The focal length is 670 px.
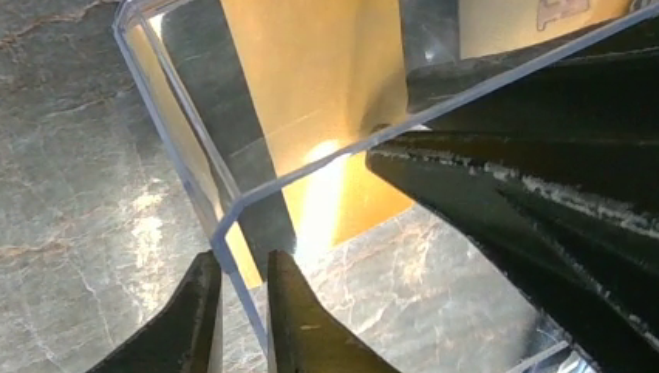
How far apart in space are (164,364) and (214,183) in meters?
0.083

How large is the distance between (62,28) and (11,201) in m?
0.043

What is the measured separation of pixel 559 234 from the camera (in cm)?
13.2

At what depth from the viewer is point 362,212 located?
19.4 cm

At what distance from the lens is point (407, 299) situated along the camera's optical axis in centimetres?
24.4

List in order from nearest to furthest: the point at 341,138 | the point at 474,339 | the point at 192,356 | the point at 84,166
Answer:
the point at 192,356 < the point at 84,166 < the point at 341,138 < the point at 474,339

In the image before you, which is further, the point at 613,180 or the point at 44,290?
the point at 44,290

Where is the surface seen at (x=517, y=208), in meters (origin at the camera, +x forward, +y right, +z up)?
(0.134, 0.036, -0.004)

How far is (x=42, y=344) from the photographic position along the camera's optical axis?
172 mm

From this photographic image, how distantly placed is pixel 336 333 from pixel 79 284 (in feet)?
0.307

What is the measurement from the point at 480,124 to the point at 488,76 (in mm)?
11

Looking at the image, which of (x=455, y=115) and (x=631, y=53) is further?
(x=455, y=115)

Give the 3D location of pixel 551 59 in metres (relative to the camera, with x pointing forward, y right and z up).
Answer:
(0.133, 0.042, 0.024)

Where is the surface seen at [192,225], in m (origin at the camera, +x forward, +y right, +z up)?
(0.170, -0.036, -0.010)

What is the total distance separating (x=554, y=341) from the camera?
0.320m

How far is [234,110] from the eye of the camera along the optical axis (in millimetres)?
150

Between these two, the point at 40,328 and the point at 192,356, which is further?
the point at 40,328

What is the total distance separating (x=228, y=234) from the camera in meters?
0.173

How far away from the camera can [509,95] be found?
14.1cm

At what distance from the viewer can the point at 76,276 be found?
0.533 feet

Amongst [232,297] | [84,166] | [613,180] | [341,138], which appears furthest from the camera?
[232,297]
